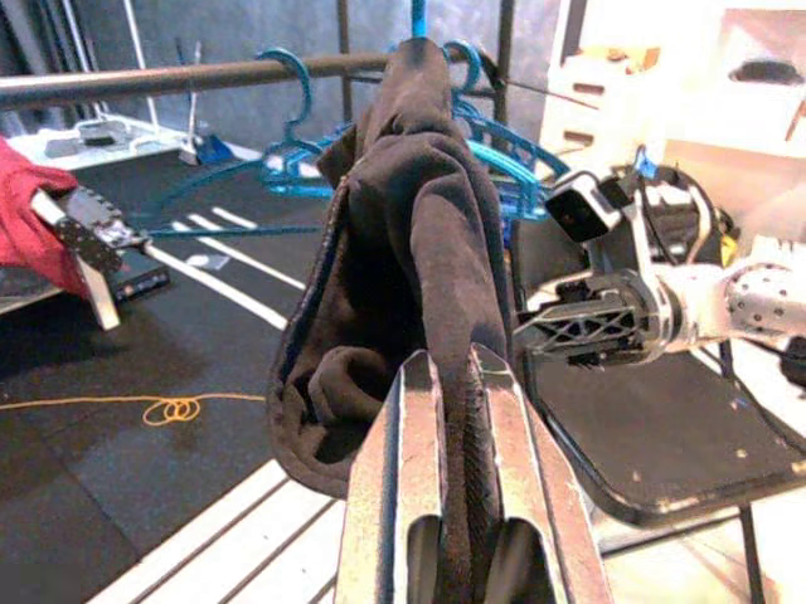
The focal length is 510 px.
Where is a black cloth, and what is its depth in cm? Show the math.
Pixel: (354, 327)
Edges: (316, 267), (508, 310)
Apparent size = sqrt((508 - 316)**2 + (310 - 267)**2) = 197 px
Physical size ~ 5.4 cm
Depth = focal length * physical size / apparent size = 510 * 5.4 / 197 = 14.0 cm
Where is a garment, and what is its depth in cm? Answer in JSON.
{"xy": [29, 246], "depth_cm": 110.1}
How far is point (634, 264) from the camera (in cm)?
34.6
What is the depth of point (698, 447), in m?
0.773
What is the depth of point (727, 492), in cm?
70.9
